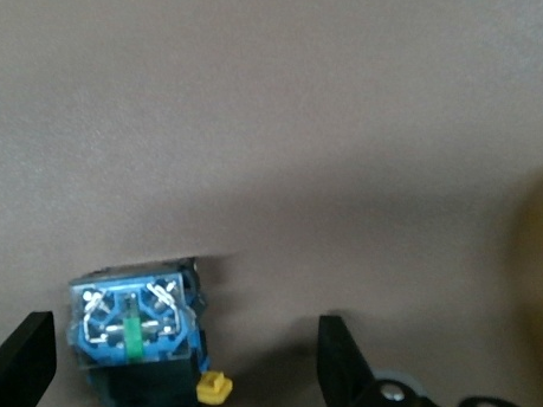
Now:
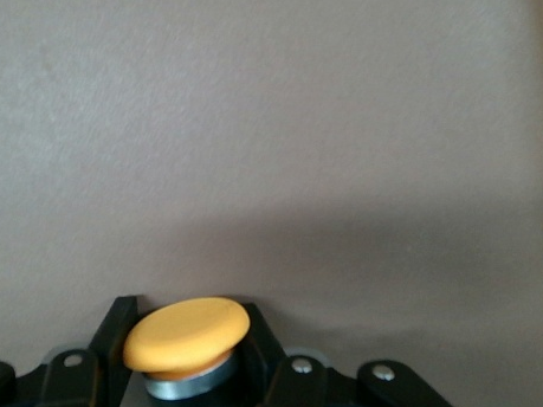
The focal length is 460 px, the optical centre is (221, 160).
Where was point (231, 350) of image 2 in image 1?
moved
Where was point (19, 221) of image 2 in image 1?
out of view
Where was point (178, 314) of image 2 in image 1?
out of view
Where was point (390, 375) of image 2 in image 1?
on the gripper
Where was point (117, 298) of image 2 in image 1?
on the gripper
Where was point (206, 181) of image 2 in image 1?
out of view
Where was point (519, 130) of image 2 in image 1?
out of view
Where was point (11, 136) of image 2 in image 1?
out of view
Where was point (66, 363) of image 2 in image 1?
on the gripper
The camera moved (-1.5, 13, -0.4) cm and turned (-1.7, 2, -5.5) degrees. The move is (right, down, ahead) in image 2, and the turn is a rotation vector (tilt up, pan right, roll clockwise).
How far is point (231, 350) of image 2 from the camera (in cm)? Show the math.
In image 1: it moved, so can't triangulate
Estimated depth ≈ 12.7 cm
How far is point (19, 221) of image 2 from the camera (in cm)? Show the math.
In image 1: out of view, so can't triangulate
Estimated depth ≈ 16.0 cm
